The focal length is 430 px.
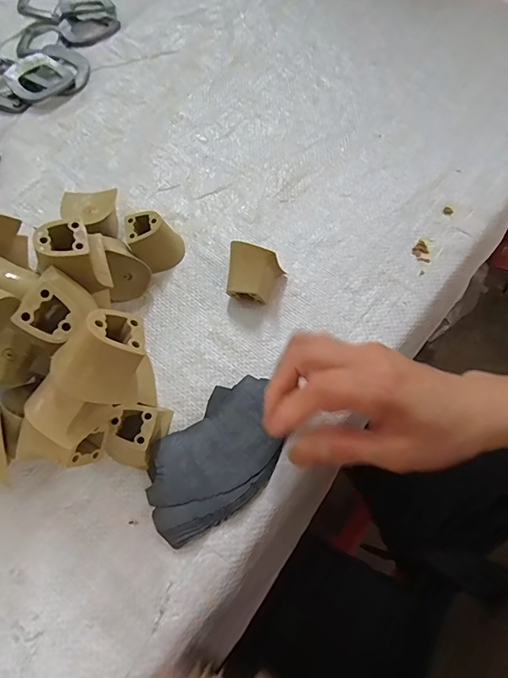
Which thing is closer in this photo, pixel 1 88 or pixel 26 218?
pixel 26 218

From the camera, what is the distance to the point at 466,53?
450 millimetres

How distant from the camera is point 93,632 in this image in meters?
0.262

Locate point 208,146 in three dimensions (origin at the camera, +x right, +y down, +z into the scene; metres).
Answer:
(-0.044, -0.188, 0.425)

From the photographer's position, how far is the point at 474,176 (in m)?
0.402

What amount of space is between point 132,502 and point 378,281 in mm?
252

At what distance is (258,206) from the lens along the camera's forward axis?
1.286 ft

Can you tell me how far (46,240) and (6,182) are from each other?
20.1 centimetres

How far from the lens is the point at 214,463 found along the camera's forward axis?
0.958 ft

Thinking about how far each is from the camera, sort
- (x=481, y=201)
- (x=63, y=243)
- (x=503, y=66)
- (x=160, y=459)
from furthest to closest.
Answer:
(x=503, y=66)
(x=481, y=201)
(x=160, y=459)
(x=63, y=243)

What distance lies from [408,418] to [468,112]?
369 mm

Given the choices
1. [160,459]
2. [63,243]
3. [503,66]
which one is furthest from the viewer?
[503,66]

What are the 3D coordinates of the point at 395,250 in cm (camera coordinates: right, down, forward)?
(12.1, -7.6, 37.0)

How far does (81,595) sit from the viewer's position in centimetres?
27.0

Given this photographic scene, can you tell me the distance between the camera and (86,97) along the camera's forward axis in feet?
1.494

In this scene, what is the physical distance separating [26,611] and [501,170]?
20.16 inches

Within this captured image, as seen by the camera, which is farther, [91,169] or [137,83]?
[137,83]

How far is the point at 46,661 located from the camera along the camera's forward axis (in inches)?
10.10

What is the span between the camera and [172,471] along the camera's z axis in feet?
0.941

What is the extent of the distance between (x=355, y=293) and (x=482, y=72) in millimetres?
291

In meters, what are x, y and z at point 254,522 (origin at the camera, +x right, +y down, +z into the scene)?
(0.000, 0.122, 0.287)

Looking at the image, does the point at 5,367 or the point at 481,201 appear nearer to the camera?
the point at 5,367

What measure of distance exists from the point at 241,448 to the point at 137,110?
36.5 cm
